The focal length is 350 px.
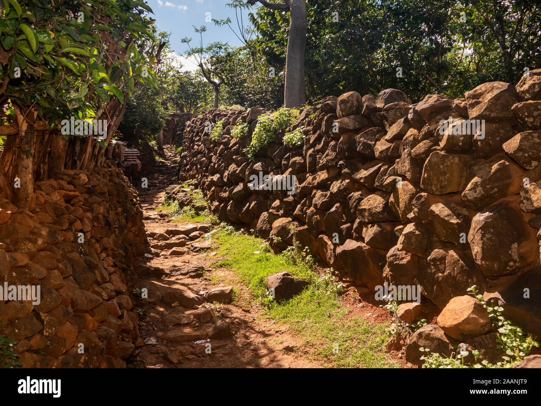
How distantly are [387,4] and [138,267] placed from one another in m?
8.73

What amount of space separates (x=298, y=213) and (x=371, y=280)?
7.29 feet

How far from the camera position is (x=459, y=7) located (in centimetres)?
911

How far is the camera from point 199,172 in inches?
527

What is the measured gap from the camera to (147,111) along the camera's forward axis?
17800 mm

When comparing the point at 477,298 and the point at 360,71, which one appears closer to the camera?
the point at 477,298

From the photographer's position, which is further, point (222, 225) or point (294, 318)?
point (222, 225)

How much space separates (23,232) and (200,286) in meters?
3.41

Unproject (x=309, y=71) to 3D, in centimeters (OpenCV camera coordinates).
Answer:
(132, -439, 1165)

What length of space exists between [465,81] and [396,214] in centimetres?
519

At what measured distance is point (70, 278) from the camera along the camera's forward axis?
367 cm

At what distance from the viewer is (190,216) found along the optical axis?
10779 millimetres

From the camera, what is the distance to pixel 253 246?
763 cm

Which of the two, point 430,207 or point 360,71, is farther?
point 360,71

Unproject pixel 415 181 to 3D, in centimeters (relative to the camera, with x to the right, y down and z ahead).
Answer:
(181, -27, 434)

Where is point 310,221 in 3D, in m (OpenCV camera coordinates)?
(0.74, 0.34, 6.34)

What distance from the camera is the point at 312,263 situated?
6.18m

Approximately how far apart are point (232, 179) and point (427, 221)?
623cm

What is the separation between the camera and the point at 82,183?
5.05 meters

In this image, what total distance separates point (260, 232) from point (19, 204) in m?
4.88

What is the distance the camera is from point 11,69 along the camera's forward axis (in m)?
2.88
